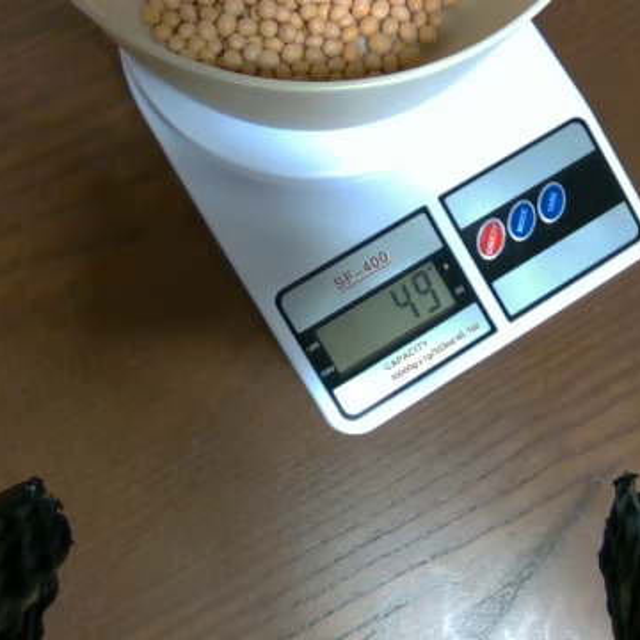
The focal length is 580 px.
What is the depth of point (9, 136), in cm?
23.5
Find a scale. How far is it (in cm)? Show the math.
Position in the image: (418, 228)
Endpoints: (226, 255), (554, 56)
Apparent span = sqrt((554 - 226)**2 + (255 - 56)**2) = 384 px
Actual span ~ 15.0 cm
Distance from the camera = focal length * actual span / apparent span = 580 * 15.0 / 384 = 22.7 cm
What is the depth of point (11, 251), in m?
0.229
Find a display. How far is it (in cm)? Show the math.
Position in the image: (408, 303)
Endpoints: (328, 352), (444, 282)
Apparent span = sqrt((444 - 328)**2 + (352 - 282)**2) = 135 px
Actual span ~ 5.1 cm
Distance from the camera = focal length * actual span / apparent span = 580 * 5.1 / 135 = 21.9 cm
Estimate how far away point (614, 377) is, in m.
0.236
